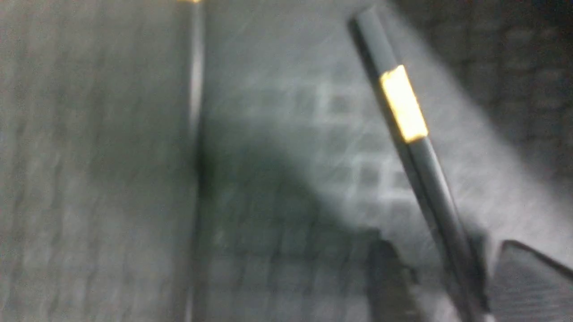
**What's the camera's distance to the spot at pixel (256, 189)?**
The spot at pixel (256, 189) sits about 12.4 cm away.

**What's the camera's distance to the spot at pixel (125, 210)?**
The spot at pixel (125, 210) sits about 12.2 cm away.

**What's the camera's distance to the spot at pixel (271, 206)?**
The spot at pixel (271, 206) sits about 12.5 cm away.

**What's the camera's distance to the spot at pixel (7, 244)?**
The spot at pixel (7, 244) sits about 12.1 cm away.

**What's the camera's distance to the spot at pixel (549, 42)?**
The spot at pixel (549, 42) sits about 12.5 cm away.

